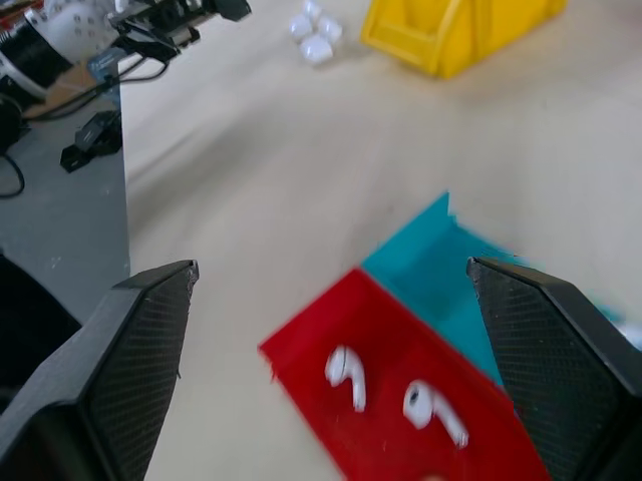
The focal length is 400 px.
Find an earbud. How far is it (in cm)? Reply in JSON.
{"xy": [344, 365], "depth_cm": 21.2}
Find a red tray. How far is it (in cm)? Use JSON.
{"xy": [375, 445], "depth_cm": 19.0}
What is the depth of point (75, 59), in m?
0.367
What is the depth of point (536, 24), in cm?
37.5
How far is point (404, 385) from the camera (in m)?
0.203
